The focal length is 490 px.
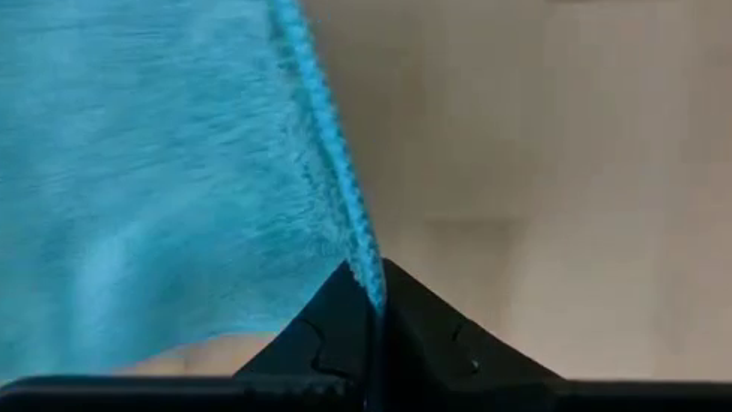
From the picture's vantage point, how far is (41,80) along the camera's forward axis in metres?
0.15

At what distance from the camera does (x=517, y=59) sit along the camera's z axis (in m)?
0.16

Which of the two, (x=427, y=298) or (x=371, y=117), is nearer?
(x=427, y=298)

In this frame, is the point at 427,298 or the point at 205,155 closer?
the point at 427,298

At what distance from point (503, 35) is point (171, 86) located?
0.11 meters

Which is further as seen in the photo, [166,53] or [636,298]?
[636,298]

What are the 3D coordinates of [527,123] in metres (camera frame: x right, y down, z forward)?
(0.055, -0.028, 0.169)

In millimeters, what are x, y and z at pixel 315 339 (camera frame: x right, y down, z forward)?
(-7, 19, 68)

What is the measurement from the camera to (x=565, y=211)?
17.5cm

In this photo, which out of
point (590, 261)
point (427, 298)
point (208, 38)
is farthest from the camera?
point (590, 261)

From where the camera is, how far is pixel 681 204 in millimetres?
175

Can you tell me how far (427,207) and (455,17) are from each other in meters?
0.07

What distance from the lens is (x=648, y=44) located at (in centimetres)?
16.4

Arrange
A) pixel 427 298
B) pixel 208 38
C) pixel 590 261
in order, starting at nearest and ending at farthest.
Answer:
pixel 427 298 → pixel 208 38 → pixel 590 261

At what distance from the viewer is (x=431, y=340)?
7.0 cm

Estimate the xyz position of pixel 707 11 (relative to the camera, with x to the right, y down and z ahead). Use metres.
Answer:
(0.110, -0.063, 0.162)

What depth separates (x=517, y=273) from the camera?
179mm

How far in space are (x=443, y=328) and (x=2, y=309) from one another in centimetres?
16.1

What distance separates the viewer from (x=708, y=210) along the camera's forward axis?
17.5 centimetres

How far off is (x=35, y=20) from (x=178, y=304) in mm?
102

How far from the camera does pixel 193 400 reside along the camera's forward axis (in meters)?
0.03

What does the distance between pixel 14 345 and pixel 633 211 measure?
0.22m
